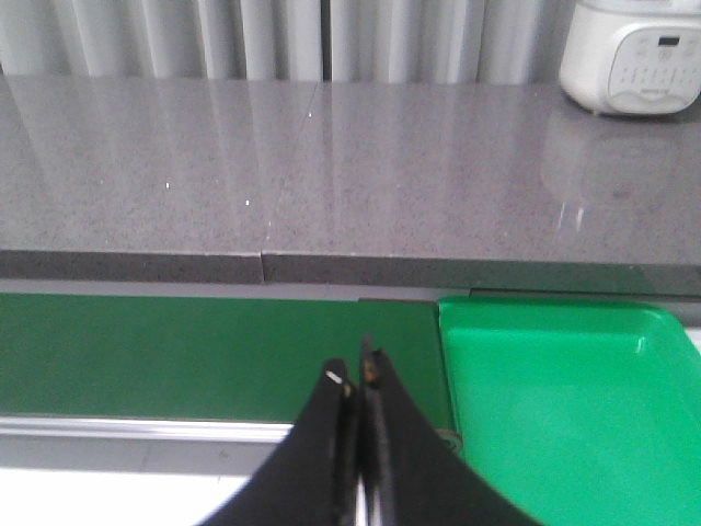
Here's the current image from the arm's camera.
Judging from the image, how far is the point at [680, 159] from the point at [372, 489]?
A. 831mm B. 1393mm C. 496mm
A

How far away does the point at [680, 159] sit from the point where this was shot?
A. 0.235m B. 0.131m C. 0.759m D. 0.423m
C

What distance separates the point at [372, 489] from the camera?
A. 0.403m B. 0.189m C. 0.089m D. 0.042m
C

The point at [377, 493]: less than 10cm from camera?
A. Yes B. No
A

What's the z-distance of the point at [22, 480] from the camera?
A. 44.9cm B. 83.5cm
A

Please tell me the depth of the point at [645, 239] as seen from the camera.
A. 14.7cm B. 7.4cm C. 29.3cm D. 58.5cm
D

